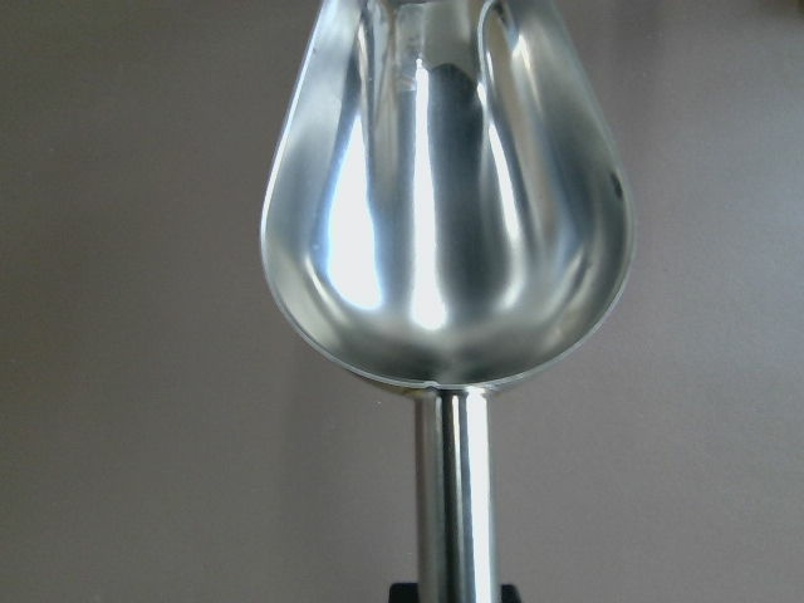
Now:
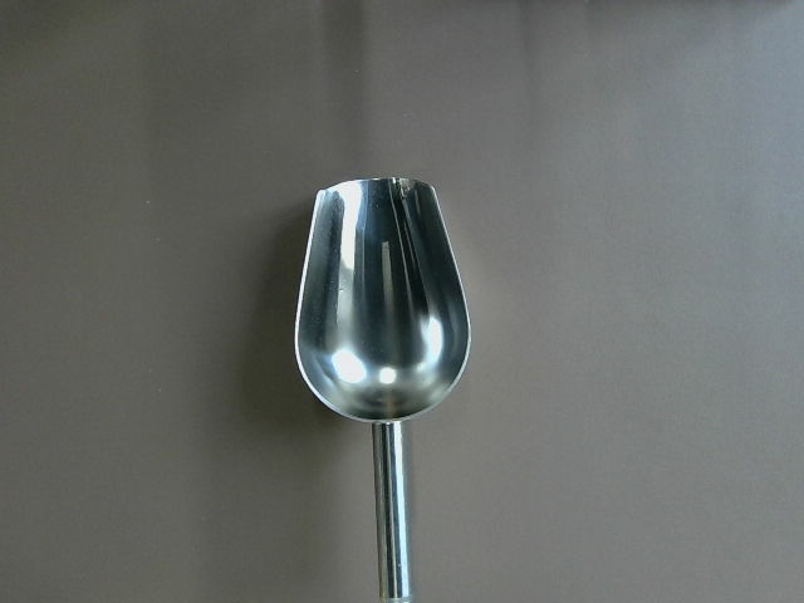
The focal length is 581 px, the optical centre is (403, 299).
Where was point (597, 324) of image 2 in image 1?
out of view
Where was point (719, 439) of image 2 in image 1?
out of view
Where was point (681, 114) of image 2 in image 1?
out of view
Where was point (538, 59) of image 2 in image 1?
out of view
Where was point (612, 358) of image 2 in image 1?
out of view
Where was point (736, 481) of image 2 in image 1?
out of view
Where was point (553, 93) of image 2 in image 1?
out of view
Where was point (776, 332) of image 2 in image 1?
out of view
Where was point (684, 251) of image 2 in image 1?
out of view
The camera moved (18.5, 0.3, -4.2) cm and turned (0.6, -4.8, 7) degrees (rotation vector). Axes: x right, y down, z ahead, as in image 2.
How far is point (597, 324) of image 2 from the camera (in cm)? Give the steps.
Match in image 1: out of view, so can't triangulate
Depth ≈ 35.1 cm
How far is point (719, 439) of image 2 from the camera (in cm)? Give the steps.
Match in image 1: out of view, so can't triangulate
Depth ≈ 34.8 cm
